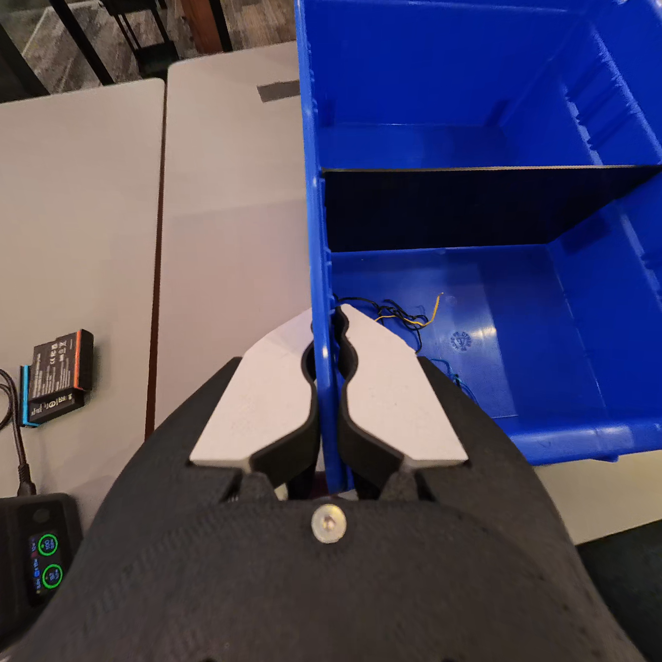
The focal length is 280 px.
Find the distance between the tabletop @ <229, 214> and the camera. 31.7 cm from the camera.
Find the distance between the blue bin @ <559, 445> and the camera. 12.5 cm from the camera.
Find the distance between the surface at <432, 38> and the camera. 19.4 cm from the camera.
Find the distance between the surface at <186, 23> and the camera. 226.3 cm from the camera.
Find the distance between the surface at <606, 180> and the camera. 15.5 cm from the camera.
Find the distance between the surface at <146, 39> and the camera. 219.5 cm from the camera.
